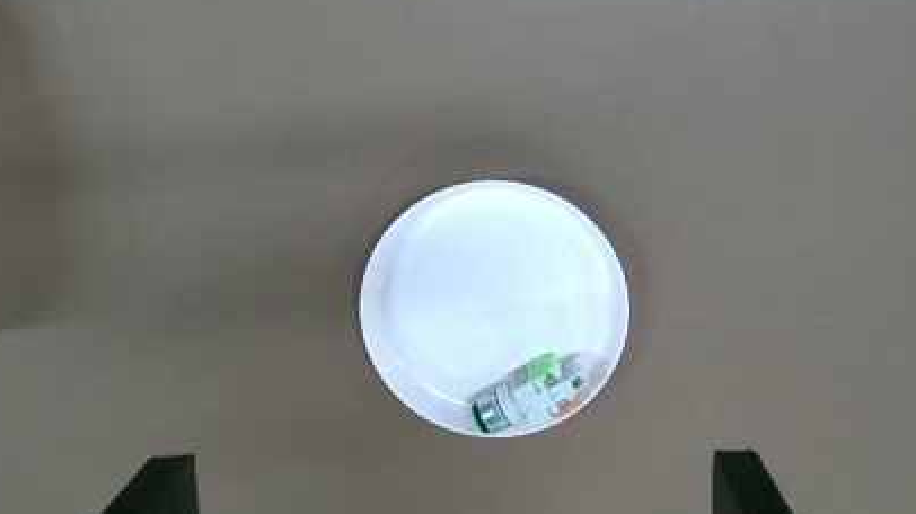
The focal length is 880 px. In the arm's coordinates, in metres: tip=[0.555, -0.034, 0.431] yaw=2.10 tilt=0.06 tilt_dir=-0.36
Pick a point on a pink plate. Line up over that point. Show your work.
Pink plate: pixel (463, 273)
Going straight down, the gripper lands at: (518, 143)
Error right in the image ≈ -0.039 m
Error up in the image ≈ -0.091 m
Image right, in the arm's axes = (cos(yaw), sin(yaw)) = (cos(2.10), sin(2.10)) = (-0.505, 0.863)
Image up, in the arm's axes = (-sin(yaw), cos(yaw)) = (-0.863, -0.505)
Move = error right × image right + error up × image up = -0.039 × (-0.505, 0.863) + (-0.091) × (-0.863, -0.505) = (0.098, 0.012) m
Target = tip + move = (0.555, -0.034) + (0.098, 0.012) = (0.653, -0.022) m
Distance to move = √(0.098² + 0.012²) = 0.099 m
Lined up before moving (within 0.02 m)? 0.099 ≥ 0.02, so no
